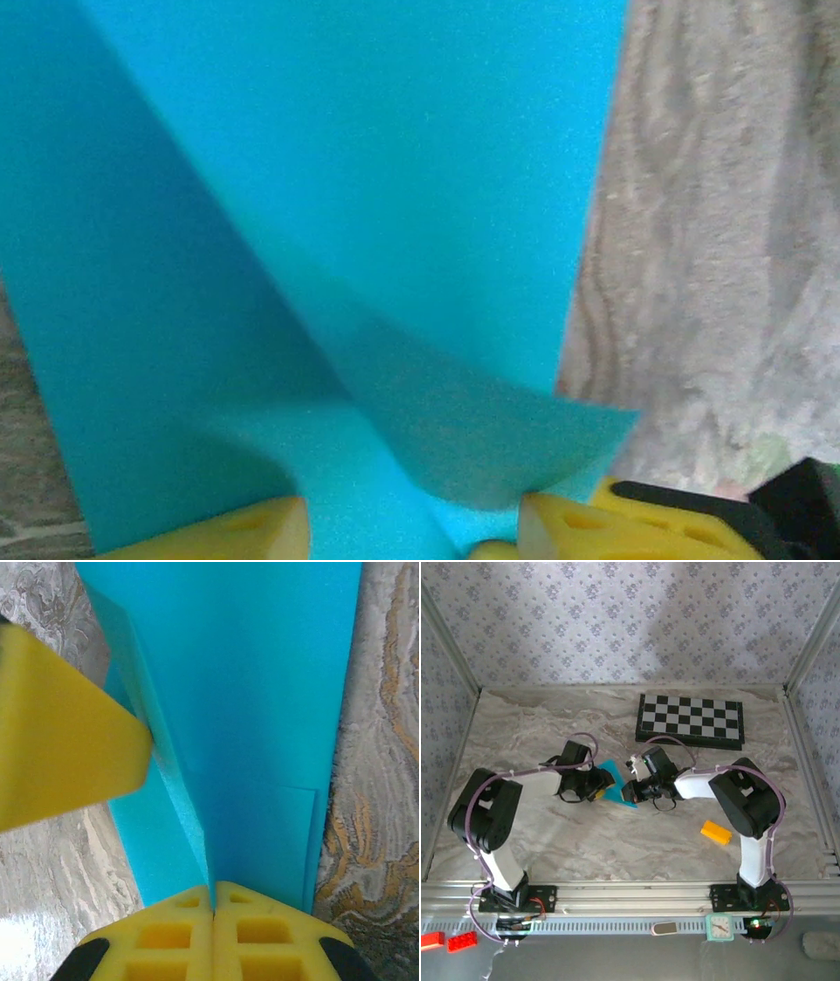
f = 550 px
(1) Please find the distance between the paper located at <341, 183> and the gripper's fingertips.
A) 0.058 m
B) 0.087 m
Solution: A
